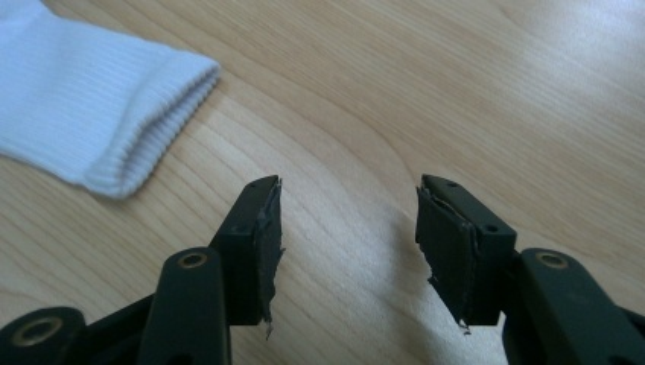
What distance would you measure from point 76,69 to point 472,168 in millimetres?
175

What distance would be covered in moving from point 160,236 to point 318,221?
59 mm

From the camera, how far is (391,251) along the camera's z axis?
11.8 centimetres

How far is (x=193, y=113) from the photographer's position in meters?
0.143

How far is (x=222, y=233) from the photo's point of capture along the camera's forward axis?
0.228 feet

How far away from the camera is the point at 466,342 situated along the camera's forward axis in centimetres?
10.6

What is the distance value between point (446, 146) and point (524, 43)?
73 mm

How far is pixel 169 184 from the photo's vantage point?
0.130 meters

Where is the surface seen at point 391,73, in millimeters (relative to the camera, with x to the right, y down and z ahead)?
(32, -49, 150)

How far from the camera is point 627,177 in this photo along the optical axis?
0.128 metres

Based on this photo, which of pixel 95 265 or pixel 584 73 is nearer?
pixel 95 265

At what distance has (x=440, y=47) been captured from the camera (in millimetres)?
156

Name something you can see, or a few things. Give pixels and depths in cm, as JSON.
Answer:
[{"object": "flat sock", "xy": [98, 107], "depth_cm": 13.8}]

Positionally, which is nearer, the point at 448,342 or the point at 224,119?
the point at 448,342

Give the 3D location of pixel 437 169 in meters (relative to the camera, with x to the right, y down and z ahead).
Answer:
(0.046, -0.005, 0.131)

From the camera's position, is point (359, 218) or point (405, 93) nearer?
point (359, 218)

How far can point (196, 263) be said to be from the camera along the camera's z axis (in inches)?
2.59

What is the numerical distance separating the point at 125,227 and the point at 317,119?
86 mm
